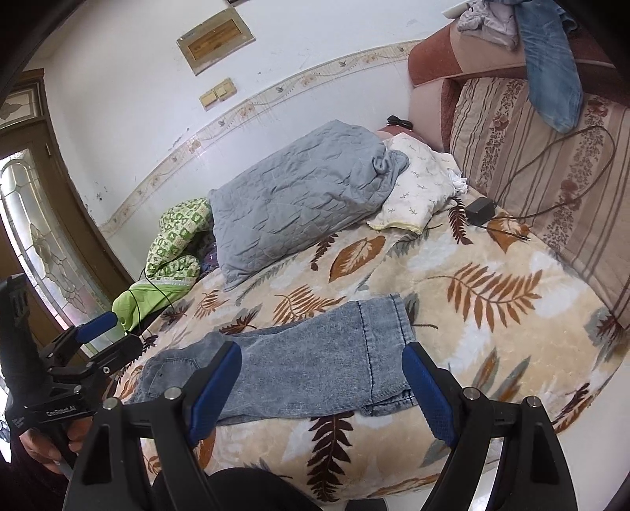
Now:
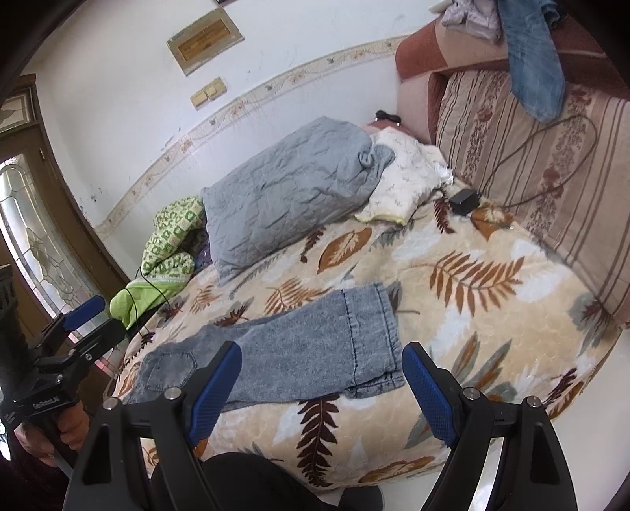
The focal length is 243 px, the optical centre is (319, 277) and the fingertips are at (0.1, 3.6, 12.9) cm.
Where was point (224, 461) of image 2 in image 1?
[229, 476]
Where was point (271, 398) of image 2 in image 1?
[281, 414]
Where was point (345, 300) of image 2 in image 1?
[360, 312]
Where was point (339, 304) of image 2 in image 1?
[354, 317]
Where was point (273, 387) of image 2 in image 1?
[283, 403]
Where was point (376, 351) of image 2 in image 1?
[393, 367]
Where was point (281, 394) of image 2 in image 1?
[292, 411]
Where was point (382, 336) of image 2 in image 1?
[400, 351]
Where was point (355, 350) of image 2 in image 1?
[371, 366]
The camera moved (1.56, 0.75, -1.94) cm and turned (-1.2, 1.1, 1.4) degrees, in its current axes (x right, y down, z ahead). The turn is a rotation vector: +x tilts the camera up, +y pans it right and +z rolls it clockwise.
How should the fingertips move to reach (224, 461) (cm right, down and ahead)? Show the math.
Match in image 1: (229, 476)
Lens distortion: too large to triangulate
Depth by eye ≈ 23.3 cm
Right of the camera ≈ -12.5 cm
Down from the camera ≈ 24.3 cm
From the fingertips = (right, down, depth) − fingertips = (-12.5, 24.3, 23.3) − (0.1, 3.6, 12.9) = (-12.6, 20.7, 10.4) cm
Would the fingertips close on that exact spot? no
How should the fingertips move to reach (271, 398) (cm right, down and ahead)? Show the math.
Match in image 1: (281, 414)
Lens distortion: too large to triangulate
Depth by eye ≈ 29.9 cm
Right of the camera ≈ -6.5 cm
Down from the camera ≈ 16.7 cm
From the fingertips = (right, down, depth) − fingertips = (-6.5, 16.7, 29.9) − (0.1, 3.6, 12.9) = (-6.6, 13.1, 17.0) cm
Would the fingertips close on that exact spot? no
